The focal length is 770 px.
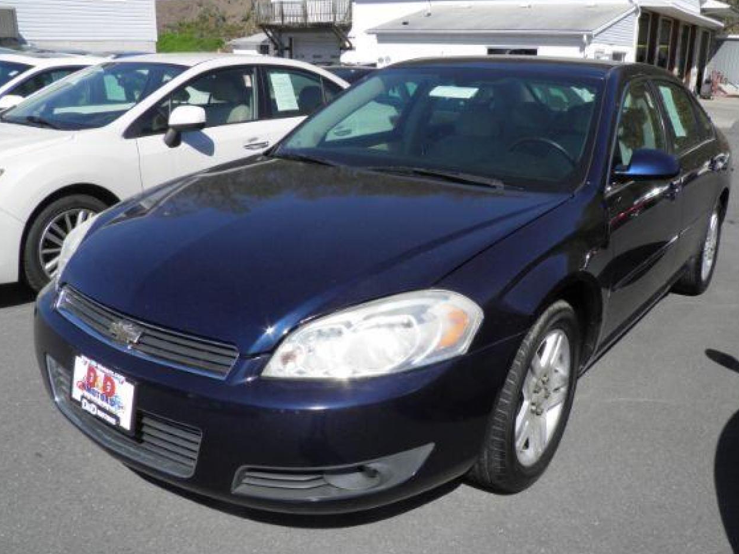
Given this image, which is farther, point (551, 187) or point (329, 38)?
point (329, 38)

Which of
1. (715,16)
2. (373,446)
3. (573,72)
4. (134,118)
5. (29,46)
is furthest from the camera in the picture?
(715,16)

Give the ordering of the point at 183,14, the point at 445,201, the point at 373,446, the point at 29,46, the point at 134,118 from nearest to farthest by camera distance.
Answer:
1. the point at 373,446
2. the point at 445,201
3. the point at 134,118
4. the point at 29,46
5. the point at 183,14

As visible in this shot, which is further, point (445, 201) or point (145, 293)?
point (445, 201)

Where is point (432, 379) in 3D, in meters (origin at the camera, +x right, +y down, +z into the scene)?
(0.19, 0.30, 2.27)

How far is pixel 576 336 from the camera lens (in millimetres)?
3010

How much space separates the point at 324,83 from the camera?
21.3 feet

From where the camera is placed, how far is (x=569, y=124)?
3455 millimetres

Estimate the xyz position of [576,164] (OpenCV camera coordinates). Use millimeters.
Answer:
(881, -477, 3248)

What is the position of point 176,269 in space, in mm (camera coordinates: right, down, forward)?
(-647, -27, 2572)

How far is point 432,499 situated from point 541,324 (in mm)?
770

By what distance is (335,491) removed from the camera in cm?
230

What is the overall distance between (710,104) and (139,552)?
28623 mm

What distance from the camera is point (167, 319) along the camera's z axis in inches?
93.9

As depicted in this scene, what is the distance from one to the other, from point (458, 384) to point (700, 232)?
3111mm

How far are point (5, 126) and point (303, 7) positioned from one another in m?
32.8

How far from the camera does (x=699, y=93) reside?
32002 mm

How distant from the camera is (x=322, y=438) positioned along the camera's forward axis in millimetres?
2191

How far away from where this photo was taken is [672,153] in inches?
161

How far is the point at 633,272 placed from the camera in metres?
3.52

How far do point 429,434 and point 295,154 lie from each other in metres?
1.92

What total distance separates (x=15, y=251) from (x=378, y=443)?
3253mm

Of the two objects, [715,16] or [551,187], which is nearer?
[551,187]
